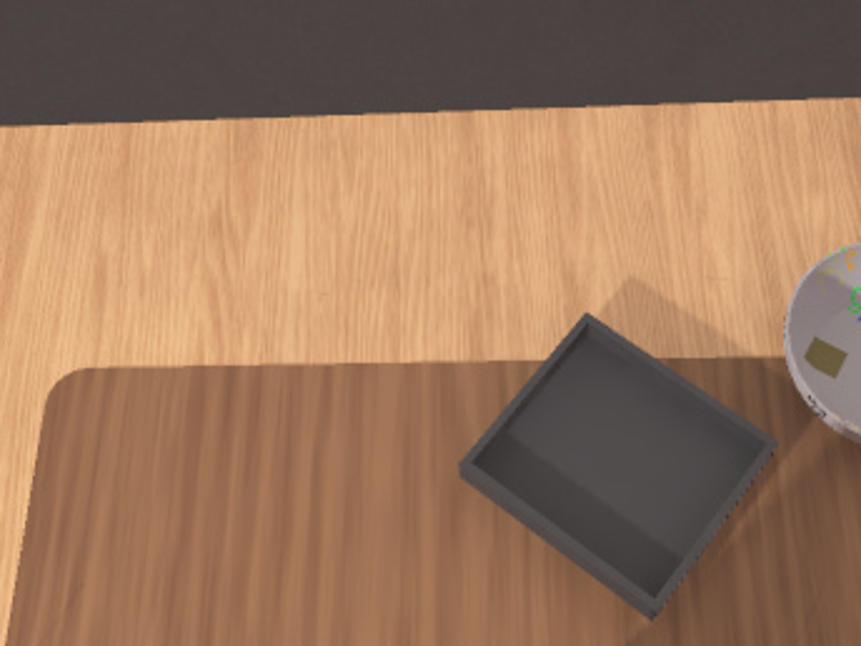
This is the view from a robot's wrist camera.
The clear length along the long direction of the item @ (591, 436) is 9.1cm.
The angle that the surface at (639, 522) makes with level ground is 0 deg.
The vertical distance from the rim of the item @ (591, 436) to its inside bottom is 1.2cm.
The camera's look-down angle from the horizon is 63 deg.
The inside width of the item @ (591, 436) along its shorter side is 8.1cm.
